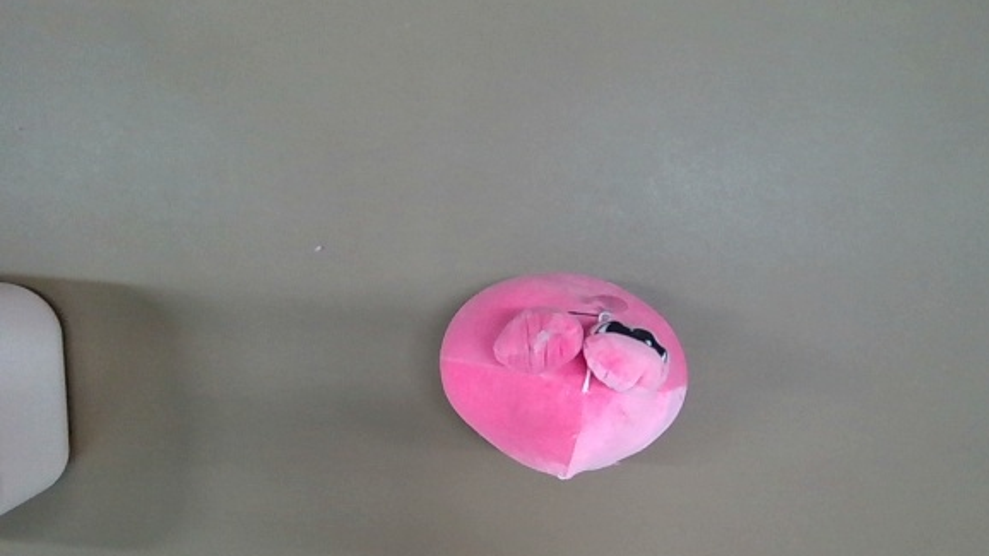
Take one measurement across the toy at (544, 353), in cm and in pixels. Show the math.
Real size ≈ 16.8 cm
Endpoints: (475, 296), (651, 442)
Size in pixels = √((651 − 475)² + (442 − 296)²) = 229 px
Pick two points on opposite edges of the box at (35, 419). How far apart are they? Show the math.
Real size ≈ 17.7 cm
Endpoints: (35, 293), (35, 496)
Size in pixels = 496 − 293 = 203 px
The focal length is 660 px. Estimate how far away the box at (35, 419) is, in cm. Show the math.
Distance from the camera = focal length × real size / size in pixels = 660 × 17.7 / 203 = 57.5 cm
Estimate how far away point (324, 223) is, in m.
0.571
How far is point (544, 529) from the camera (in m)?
0.609
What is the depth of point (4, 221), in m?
0.584
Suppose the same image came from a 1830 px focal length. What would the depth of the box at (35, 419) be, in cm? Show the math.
Distance from the camera = focal length × real size / size in pixels = 1830 × 17.7 / 203 = 159.6 cm
